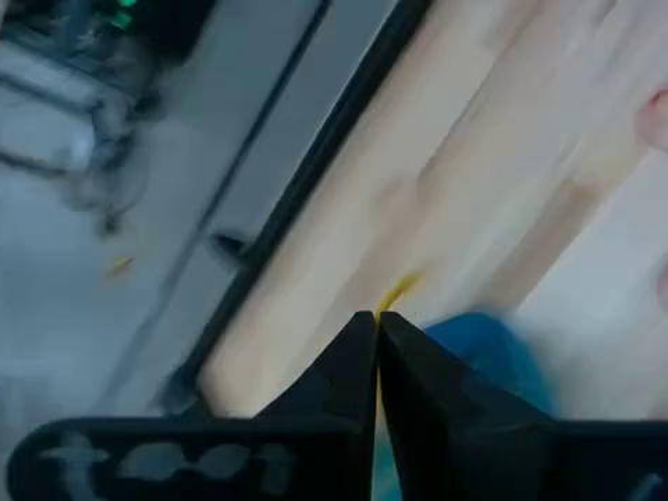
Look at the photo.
- What's the difference between how far the spot at pixel (52, 416) is and how far the spot at pixel (507, 103) is from the camera (m)? Answer in a sentence.
- From the viewpoint, the spot at pixel (52, 416) is farther than the spot at pixel (507, 103) by approximately 2.70 m.
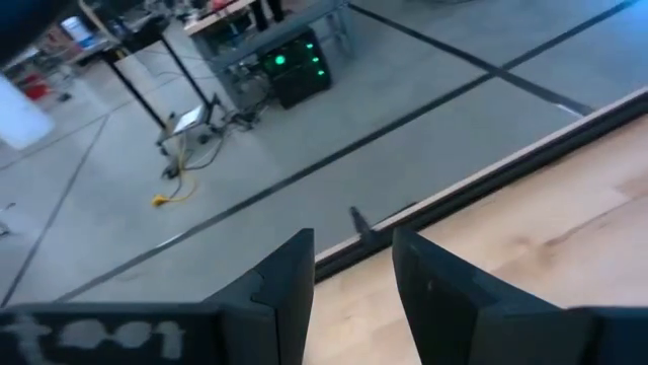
- What's the difference between how far the spot at pixel (301, 153) is and how far the spot at pixel (633, 219) is from the camera (m)? Answer in a sentence.
- From the viewpoint, the spot at pixel (301, 153) is farther than the spot at pixel (633, 219) by approximately 1.91 m.
